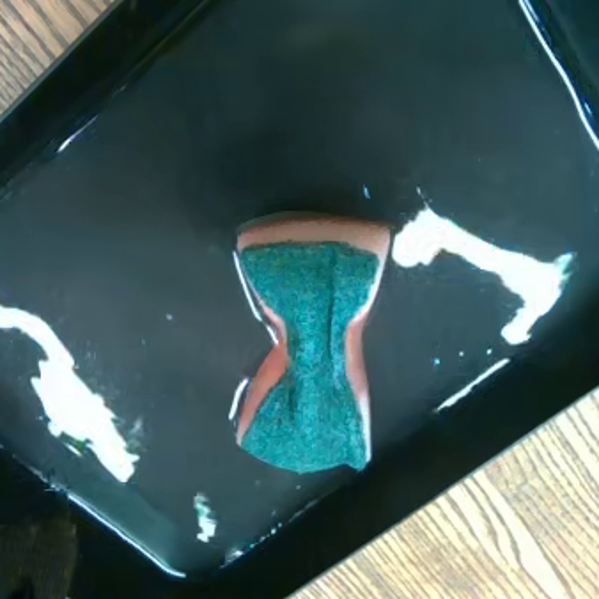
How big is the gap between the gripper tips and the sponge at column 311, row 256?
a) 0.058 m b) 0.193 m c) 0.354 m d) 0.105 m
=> d) 0.105 m
